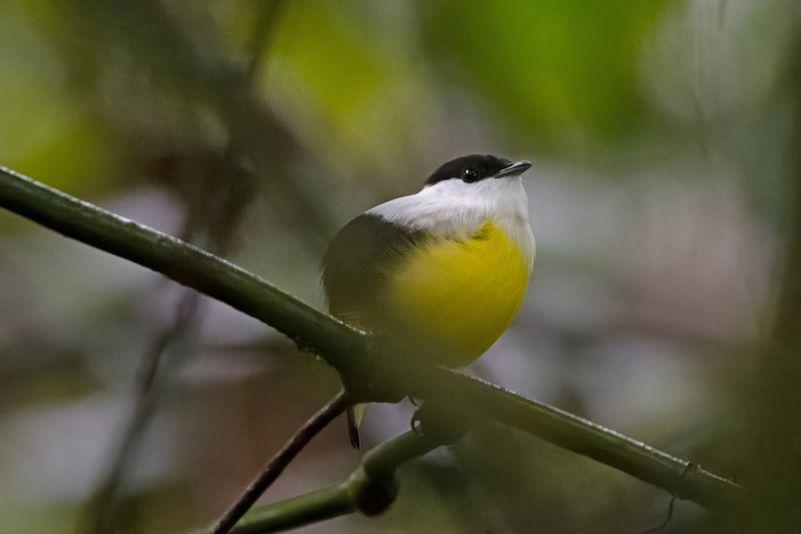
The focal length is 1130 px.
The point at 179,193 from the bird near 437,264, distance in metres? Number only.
0.073
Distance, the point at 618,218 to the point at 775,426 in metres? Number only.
0.130
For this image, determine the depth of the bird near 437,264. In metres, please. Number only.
0.307
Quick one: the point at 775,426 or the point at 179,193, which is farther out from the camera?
point at 179,193
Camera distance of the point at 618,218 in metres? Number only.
0.326
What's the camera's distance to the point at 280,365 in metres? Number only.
0.306
